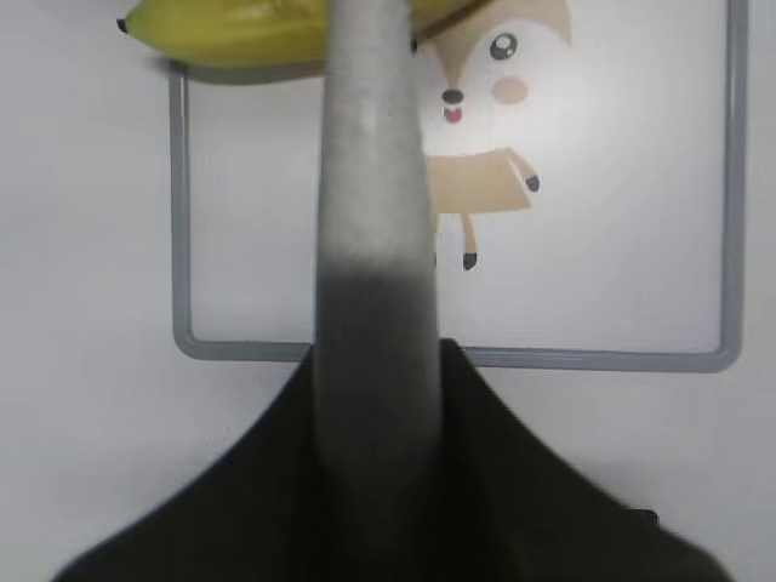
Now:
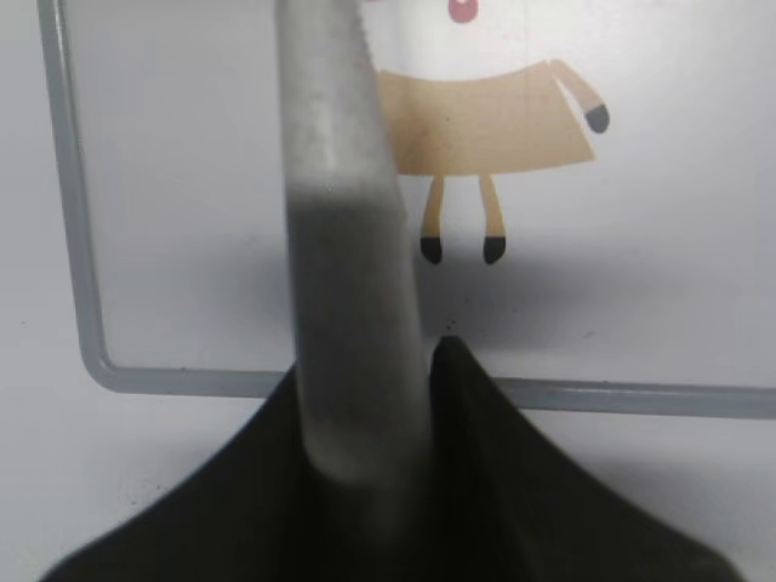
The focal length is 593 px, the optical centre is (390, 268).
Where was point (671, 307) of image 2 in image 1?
[576, 298]
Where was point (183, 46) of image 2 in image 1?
[273, 125]
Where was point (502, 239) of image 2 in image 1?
[475, 254]
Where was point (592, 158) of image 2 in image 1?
[529, 206]
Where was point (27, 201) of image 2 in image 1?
[142, 222]
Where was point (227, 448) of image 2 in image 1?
on the gripper
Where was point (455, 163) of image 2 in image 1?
[445, 205]
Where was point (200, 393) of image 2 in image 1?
[260, 360]
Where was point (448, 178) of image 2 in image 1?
[440, 215]
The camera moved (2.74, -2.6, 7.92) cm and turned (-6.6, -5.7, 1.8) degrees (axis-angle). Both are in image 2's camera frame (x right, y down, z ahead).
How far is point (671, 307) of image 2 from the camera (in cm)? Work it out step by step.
Same point in image 1: (576, 298)
Lens distortion: small
With the camera's turn undone = (576, 298) rotated by (6.6, 5.7, -1.8) degrees = (643, 222)
Parallax in y = 222 - 307 = -85 px
Pixels from centre = 222 - 268 = -46 px
Depth = (focal length · move down - pixels from centre · move ahead) / parallax = (593 · (-2.6) - (-46) · 7.92) / (-85) = (-1541.8 - (-364.32)) / (-85) = -1177.48 / (-85) = 13.9 cm
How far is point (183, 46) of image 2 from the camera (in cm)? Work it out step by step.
Same point in image 1: (273, 125)
Lens distortion: small
With the camera's turn undone = (273, 125) rotated by (6.6, 5.7, -1.8) degrees = (325, 56)
Parallax in x = 325 - 183 = 142 px
Pixels from centre = 325 - 390 = -65 px
Depth = (focal length · move right - pixels from centre · move ahead) / parallax = (593 · 2.74 - (-65) · 7.92) / 142 = (1624.82 - (-514.8)) / 142 = 2139.62 / 142 = 15.1 cm
